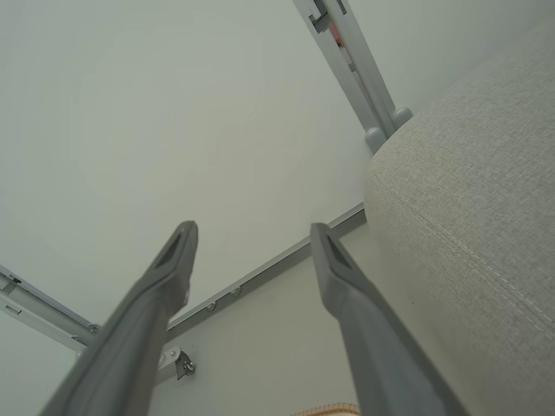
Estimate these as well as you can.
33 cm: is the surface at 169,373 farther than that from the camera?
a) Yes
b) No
a
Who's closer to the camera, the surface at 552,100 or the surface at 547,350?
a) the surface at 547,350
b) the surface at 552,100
a
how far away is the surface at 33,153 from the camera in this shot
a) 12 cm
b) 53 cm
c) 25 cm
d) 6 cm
b
